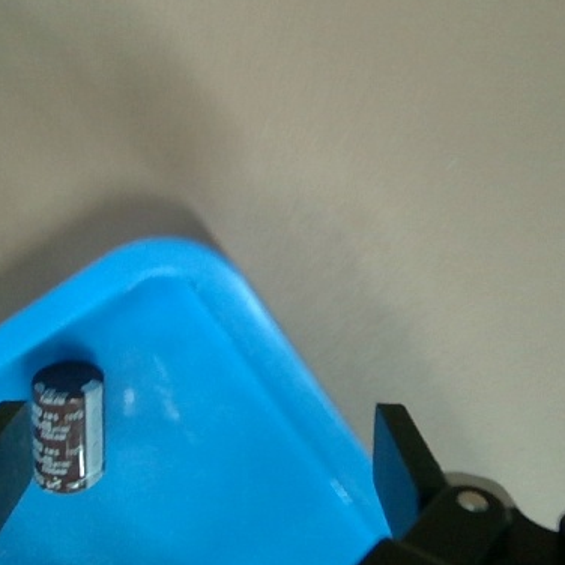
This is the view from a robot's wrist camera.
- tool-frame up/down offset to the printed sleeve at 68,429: Down: 0.03 m.
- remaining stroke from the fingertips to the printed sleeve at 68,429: 0.06 m.
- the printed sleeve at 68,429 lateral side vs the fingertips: Left.
